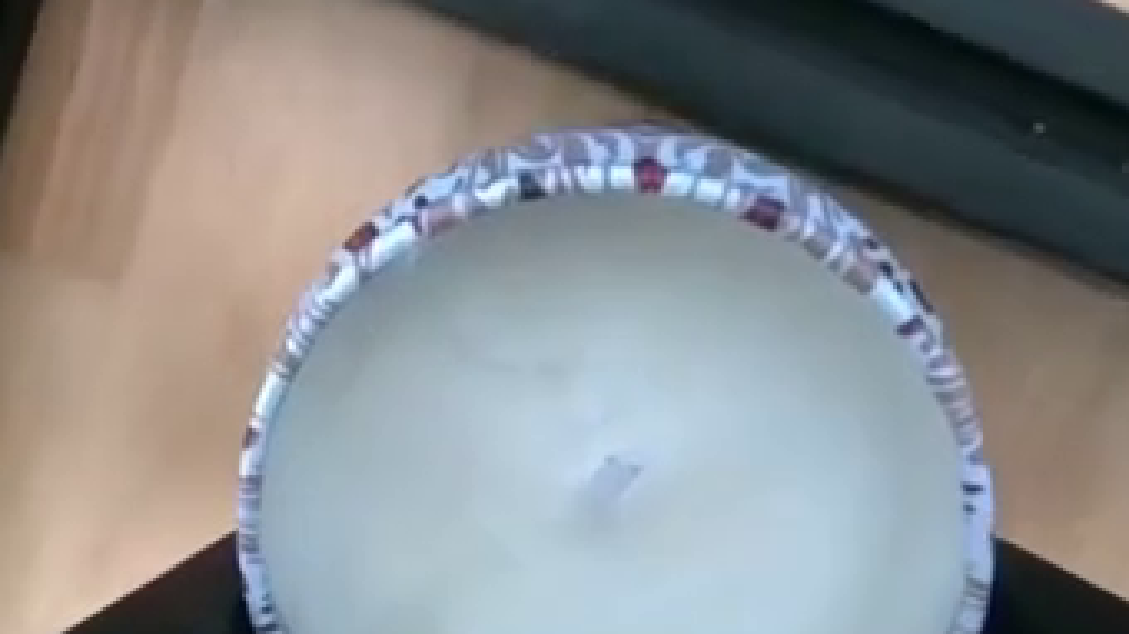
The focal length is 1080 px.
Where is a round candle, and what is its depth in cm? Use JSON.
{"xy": [615, 526], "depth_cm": 9.0}
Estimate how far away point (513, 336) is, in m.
0.086
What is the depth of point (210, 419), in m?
0.127
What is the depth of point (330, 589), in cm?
9.0
